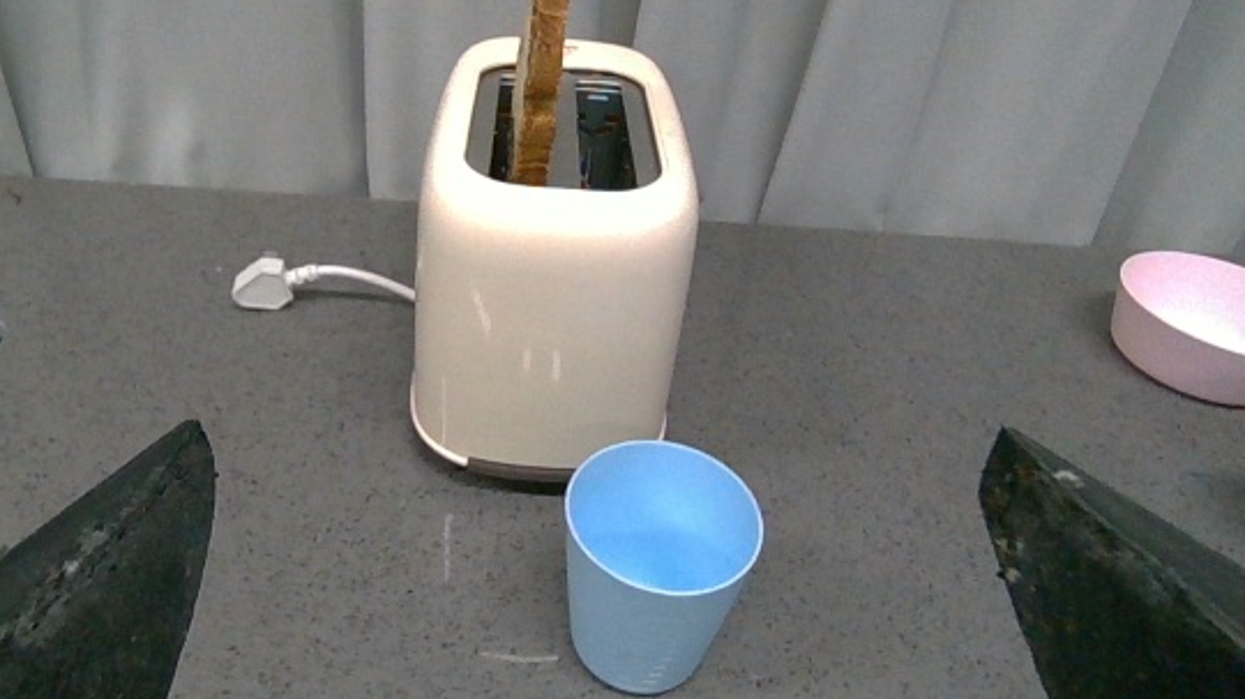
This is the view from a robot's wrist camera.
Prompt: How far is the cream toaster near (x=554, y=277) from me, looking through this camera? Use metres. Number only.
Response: 0.40

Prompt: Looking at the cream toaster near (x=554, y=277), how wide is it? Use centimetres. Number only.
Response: 12

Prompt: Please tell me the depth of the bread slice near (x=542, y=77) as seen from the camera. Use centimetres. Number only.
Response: 39

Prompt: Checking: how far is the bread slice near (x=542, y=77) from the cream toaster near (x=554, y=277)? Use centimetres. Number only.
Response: 9

